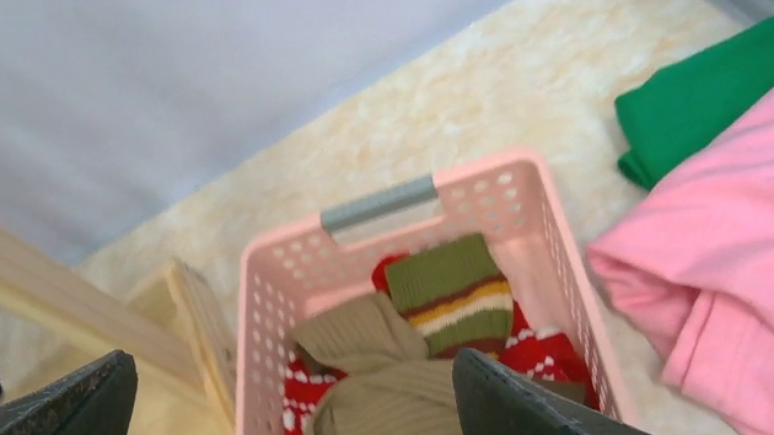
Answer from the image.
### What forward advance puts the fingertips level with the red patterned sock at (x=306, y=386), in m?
The red patterned sock at (x=306, y=386): 0.109 m.

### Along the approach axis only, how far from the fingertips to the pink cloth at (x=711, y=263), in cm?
Around 10.8 cm forward.

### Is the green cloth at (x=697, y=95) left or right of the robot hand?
Confirmed: right.

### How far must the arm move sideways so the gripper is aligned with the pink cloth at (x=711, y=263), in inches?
Just about 8.6 in right.

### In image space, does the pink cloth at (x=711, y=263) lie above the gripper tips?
Yes.

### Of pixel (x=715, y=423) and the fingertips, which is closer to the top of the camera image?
The fingertips are closer to the top edge than pixel (x=715, y=423).

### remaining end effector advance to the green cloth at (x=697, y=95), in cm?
Estimated 23.2 cm.

